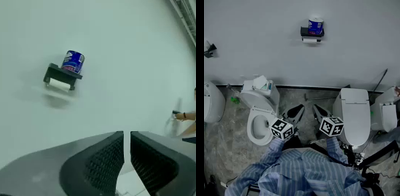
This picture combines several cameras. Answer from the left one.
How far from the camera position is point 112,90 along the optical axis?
816 millimetres

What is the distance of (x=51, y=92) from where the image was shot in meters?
0.616

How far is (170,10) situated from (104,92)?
156.8cm

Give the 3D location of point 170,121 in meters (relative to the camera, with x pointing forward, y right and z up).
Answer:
(1.454, 1.070, -0.411)

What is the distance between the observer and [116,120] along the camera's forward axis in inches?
34.90

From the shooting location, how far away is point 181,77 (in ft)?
4.816

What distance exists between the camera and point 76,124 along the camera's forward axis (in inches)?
28.49

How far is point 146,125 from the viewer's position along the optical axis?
3.685 feet

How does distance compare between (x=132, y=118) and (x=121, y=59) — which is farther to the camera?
(x=132, y=118)

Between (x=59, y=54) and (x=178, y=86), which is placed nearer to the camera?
(x=59, y=54)

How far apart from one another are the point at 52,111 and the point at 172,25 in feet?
5.824

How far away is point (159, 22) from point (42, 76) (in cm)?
132.8

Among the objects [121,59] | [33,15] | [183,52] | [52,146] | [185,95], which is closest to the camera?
[33,15]

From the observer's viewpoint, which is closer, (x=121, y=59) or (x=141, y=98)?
(x=121, y=59)

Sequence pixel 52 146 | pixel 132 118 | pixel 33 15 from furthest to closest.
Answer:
1. pixel 132 118
2. pixel 52 146
3. pixel 33 15

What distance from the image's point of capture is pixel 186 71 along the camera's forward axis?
1.553 metres

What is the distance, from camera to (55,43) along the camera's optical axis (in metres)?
0.566

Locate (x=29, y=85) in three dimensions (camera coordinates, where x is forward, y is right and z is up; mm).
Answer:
(554, -357, 53)

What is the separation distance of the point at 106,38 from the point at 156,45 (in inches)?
26.50

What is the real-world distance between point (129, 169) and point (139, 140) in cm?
115.9

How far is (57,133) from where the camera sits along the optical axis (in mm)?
675

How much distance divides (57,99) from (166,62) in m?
1.269

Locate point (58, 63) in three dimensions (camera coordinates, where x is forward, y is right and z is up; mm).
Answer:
(600, -225, 183)
